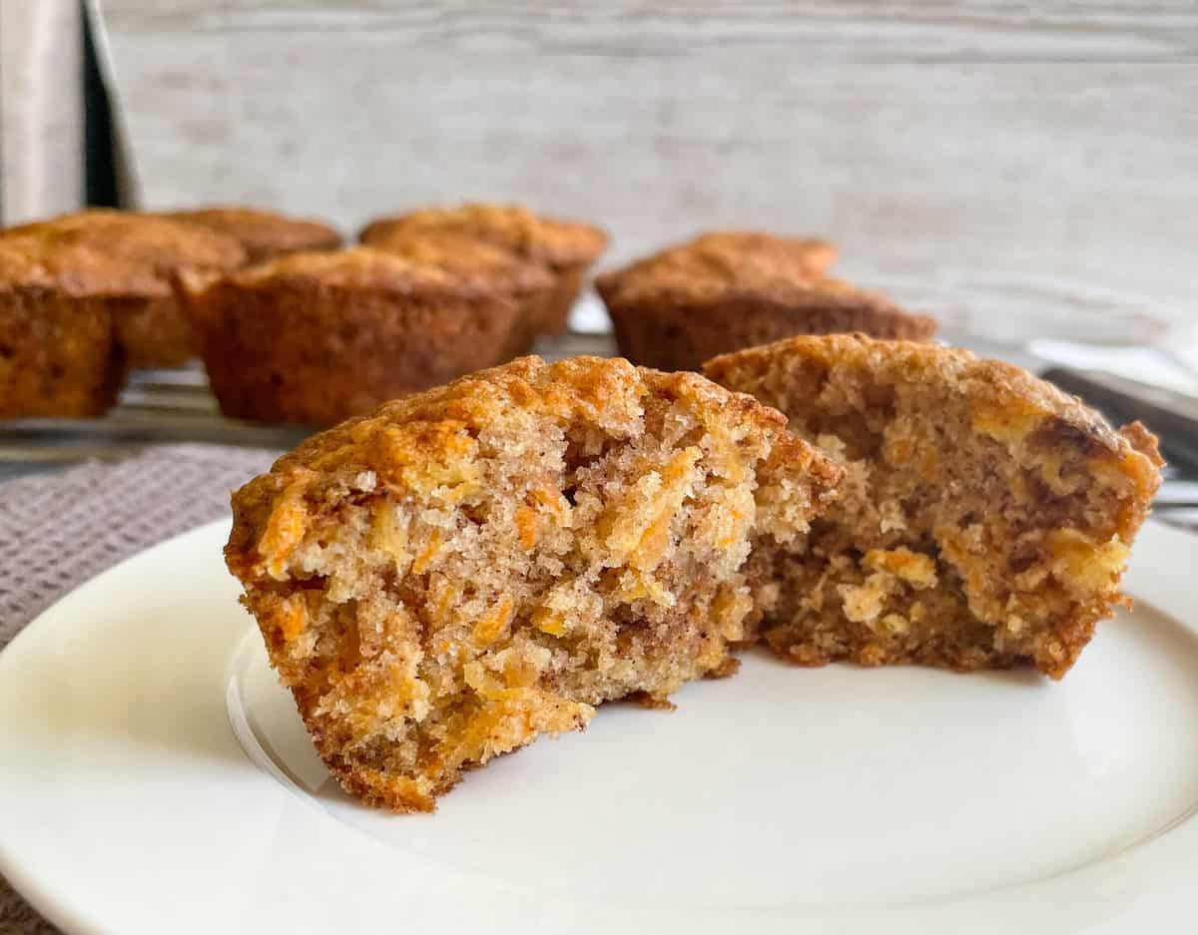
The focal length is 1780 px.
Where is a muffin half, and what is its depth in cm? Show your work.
Pixel: (513, 558)
Opposite edges: (269, 649), (810, 448)
Size in the image = √((810 - 269)² + (649 - 448)²) = 577 px
True size ≈ 6.5 cm
Depth = focal length · true size / size in the image = 1780 · 6.5 / 577 = 20.1 cm
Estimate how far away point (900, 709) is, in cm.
22.0
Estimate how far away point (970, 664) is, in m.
0.231
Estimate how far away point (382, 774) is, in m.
0.194
